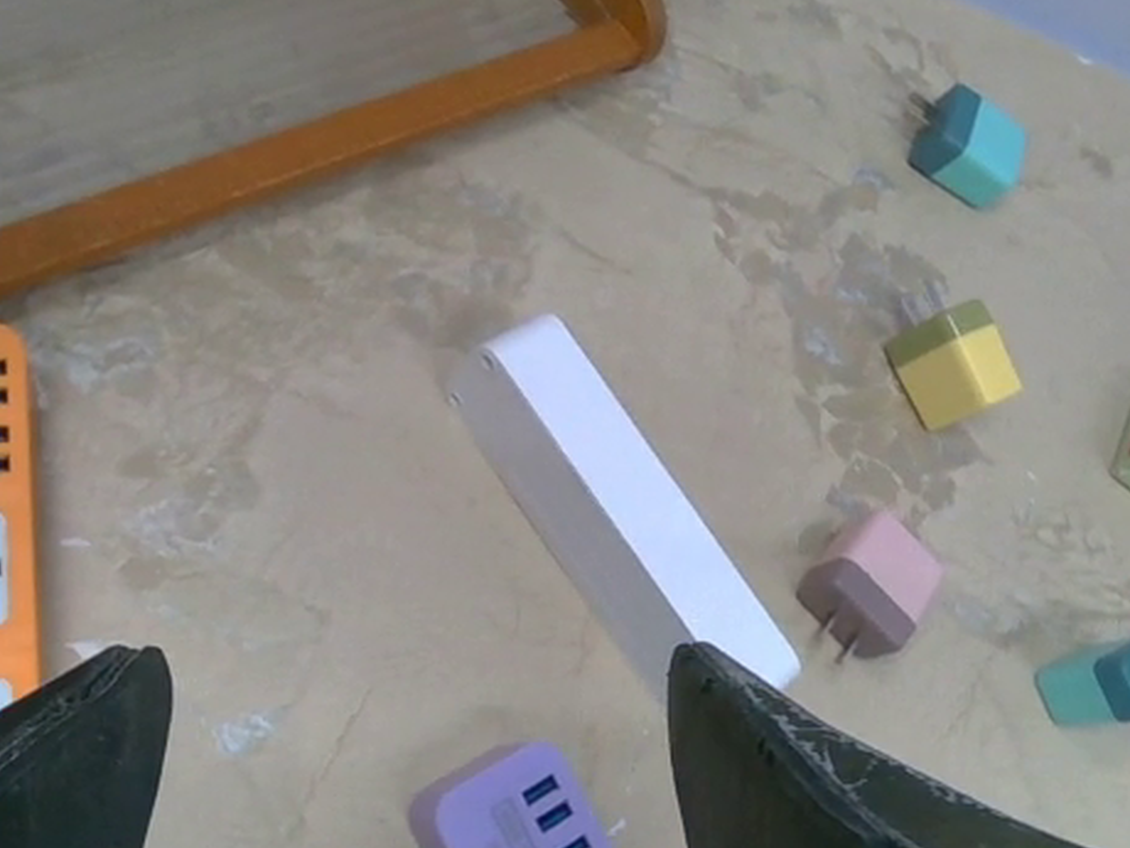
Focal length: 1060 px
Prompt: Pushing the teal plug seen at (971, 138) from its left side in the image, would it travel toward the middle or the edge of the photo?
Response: the edge

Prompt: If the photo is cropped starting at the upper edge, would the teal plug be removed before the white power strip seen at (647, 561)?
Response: yes

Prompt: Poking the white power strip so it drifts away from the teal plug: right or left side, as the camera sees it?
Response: right

